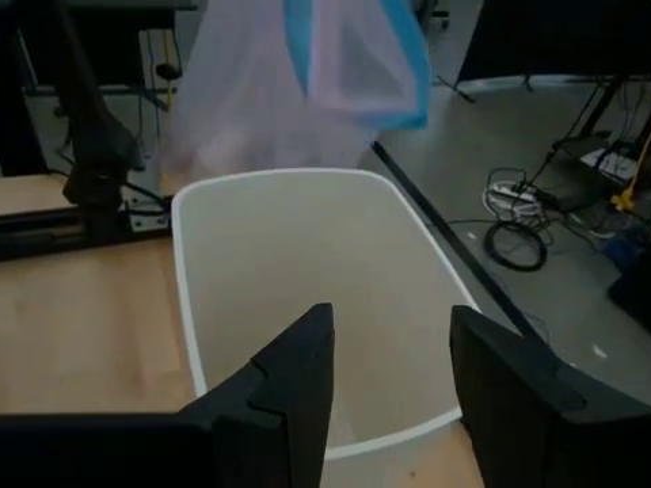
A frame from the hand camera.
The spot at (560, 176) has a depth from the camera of 2725 mm.
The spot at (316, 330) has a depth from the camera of 87 mm.
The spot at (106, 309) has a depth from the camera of 582 mm.
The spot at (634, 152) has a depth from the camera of 2522 mm.
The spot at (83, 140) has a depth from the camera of 524 mm.
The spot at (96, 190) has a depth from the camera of 568 mm.
